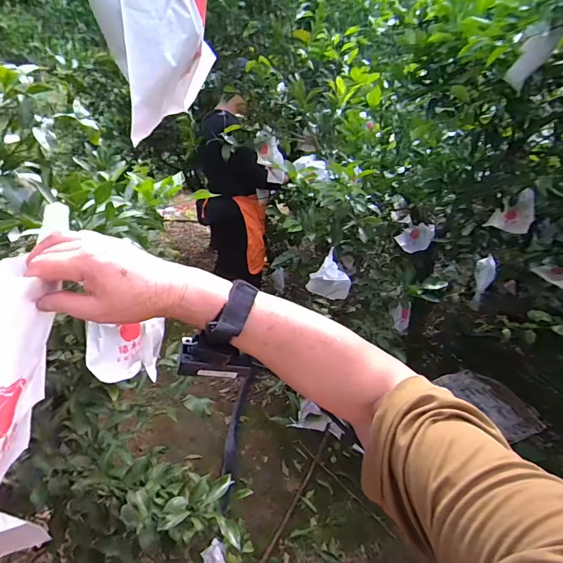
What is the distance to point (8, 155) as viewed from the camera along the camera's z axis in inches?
27.99

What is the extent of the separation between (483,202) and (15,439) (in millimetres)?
1336

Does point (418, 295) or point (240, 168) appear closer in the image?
point (418, 295)

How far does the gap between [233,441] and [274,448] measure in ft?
0.572

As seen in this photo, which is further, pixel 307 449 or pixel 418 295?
pixel 307 449

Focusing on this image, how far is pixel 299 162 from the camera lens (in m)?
1.584

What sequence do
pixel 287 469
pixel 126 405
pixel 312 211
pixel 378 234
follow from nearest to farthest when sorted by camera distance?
pixel 126 405 → pixel 312 211 → pixel 287 469 → pixel 378 234

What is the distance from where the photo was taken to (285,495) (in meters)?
1.498

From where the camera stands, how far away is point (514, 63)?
97.2 cm

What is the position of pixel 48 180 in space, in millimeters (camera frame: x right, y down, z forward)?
(-457, -198, 793)

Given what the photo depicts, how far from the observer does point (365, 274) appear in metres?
1.633

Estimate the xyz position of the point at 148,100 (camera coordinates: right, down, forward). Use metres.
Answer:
(-0.093, -0.126, 0.283)

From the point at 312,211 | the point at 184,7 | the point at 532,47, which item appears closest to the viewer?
the point at 184,7

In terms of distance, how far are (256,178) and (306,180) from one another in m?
0.344

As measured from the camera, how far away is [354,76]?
60.97 inches

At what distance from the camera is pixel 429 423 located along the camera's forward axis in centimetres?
31.9

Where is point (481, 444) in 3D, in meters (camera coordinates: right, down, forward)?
(0.148, 0.121, 0.299)

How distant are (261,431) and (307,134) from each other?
1.199 m

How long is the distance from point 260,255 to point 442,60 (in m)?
1.175

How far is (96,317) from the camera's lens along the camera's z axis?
33.4cm

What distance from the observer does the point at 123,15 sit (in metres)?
0.252

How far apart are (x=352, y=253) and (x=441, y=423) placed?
4.137 ft

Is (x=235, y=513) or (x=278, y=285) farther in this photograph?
(x=278, y=285)
